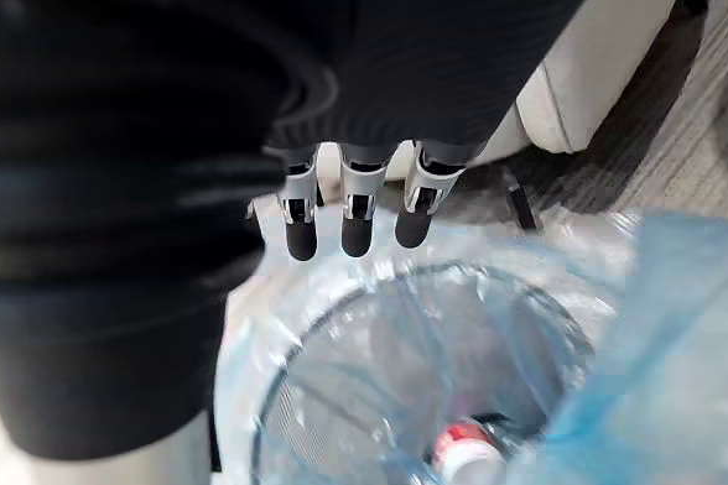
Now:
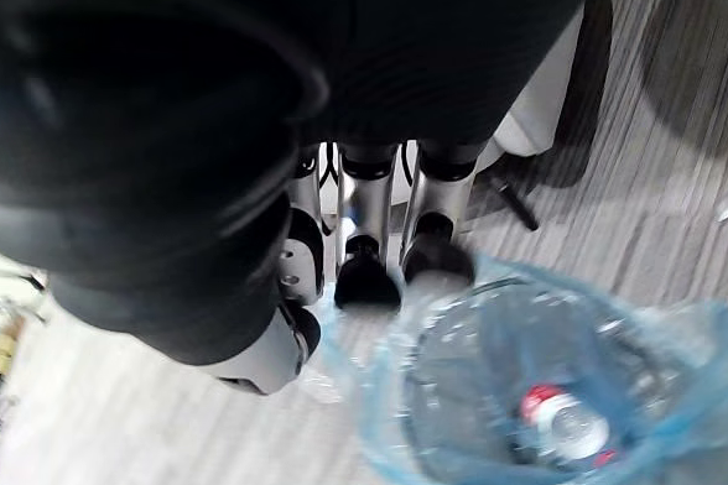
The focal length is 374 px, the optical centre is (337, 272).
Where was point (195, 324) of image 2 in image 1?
on the gripper
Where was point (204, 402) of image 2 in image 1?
hidden
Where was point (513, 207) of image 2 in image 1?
[517, 220]
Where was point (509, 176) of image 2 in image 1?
[529, 187]
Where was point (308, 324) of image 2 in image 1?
on the gripper
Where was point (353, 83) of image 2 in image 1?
on the gripper
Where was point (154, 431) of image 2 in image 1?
hidden
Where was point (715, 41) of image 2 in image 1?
out of view
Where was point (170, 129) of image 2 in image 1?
on the gripper
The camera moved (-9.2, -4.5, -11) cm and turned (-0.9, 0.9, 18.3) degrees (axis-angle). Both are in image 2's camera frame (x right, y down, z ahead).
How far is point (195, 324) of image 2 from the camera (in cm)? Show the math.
In image 1: it moves with the camera, so can't triangulate
Estimated depth ~ 6.7 cm
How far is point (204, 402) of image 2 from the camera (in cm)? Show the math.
In image 1: hidden, so can't triangulate
Estimated depth ~ 116.5 cm
